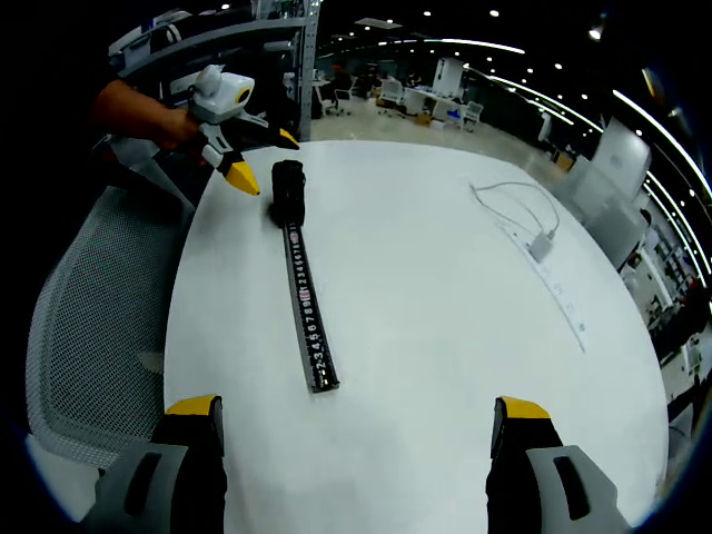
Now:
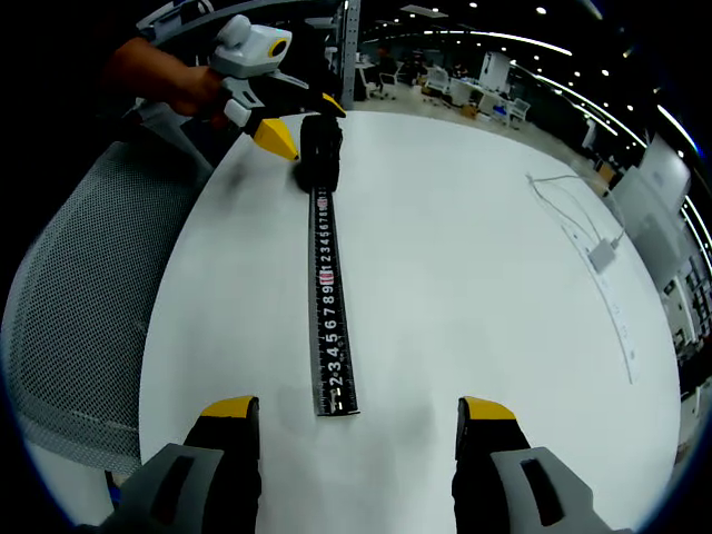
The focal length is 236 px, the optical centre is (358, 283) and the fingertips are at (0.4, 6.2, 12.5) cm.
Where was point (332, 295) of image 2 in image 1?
[310, 307]
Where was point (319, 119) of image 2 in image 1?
[285, 167]
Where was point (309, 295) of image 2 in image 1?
[293, 310]
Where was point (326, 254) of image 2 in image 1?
[302, 278]
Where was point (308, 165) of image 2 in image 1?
[279, 205]
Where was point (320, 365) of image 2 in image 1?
[309, 357]
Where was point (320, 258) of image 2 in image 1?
[298, 281]
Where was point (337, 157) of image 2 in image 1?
[302, 197]
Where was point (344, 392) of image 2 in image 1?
[327, 372]
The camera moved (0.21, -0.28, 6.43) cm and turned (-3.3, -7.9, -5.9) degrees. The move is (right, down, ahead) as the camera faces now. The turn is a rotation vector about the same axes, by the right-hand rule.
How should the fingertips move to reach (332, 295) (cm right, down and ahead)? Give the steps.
In image 1: (310, 307)
Lens distortion: too large to triangulate
Depth by eye: about 16.7 cm
Right of the camera = (x - centre x) * depth / focal length = (332 - 358) * 16.7 / 236 = -1.8 cm
Down from the camera = (y - centre y) * depth / focal length = (295 - 283) * 16.7 / 236 = 0.8 cm
From the fingertips = (right, down, depth) - fingertips = (-1.8, 0.8, 16.7) - (0.4, 6.2, 12.5) = (-2.2, -5.4, 4.2) cm
Between the fingers? no
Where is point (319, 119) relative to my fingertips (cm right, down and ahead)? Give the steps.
In image 1: (285, 167)
Lens distortion: too large to triangulate
Depth by eye: about 21.1 cm
Right of the camera: about -4.3 cm
Down from the camera: about -18.1 cm
From the fingertips = (right, down, depth) - fingertips = (-4.3, -18.1, 21.1) - (0.4, 6.2, 12.5) = (-4.7, -24.3, 8.6) cm
Between the fingers? no
